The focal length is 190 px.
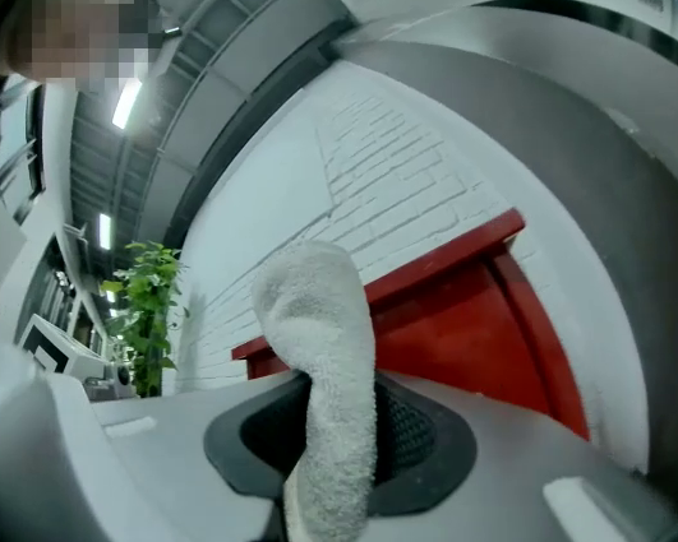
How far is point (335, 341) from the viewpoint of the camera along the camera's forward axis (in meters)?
0.08

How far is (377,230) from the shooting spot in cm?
48.1

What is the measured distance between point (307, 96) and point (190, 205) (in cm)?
241.1

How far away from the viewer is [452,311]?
121mm

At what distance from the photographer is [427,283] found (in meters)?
0.14

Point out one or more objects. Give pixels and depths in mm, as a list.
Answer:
- cloth (322, 378): 76 mm
- box (451, 327): 118 mm

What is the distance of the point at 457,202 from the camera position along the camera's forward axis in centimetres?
37.0

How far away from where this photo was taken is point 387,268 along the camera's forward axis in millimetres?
427

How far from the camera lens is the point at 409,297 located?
0.471 ft

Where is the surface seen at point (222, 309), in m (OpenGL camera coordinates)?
(-0.609, -0.199, -0.918)

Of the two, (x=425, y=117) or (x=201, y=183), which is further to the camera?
(x=201, y=183)

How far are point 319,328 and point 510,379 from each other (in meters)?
0.12

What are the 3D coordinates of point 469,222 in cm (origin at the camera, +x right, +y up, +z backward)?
(26.7, 10.1, -34.2)

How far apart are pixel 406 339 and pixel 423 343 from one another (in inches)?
0.51

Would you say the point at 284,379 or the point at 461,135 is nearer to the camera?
the point at 284,379

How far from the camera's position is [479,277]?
0.381 ft

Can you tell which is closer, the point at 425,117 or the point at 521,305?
the point at 521,305

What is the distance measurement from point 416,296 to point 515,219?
0.09 metres
